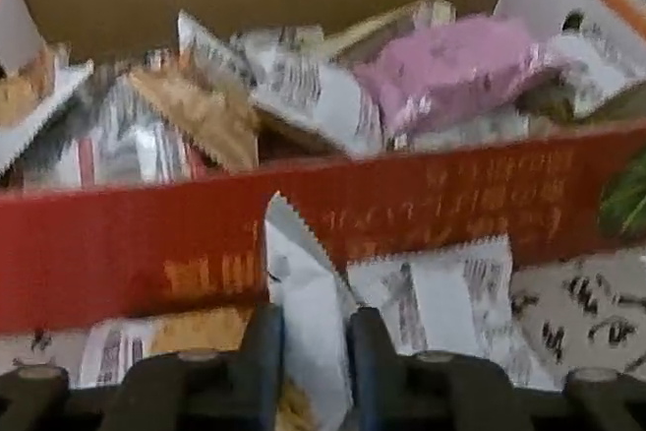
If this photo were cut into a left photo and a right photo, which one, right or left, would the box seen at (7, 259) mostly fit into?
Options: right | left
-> left
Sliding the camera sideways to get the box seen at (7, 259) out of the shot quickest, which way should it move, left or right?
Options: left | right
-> right
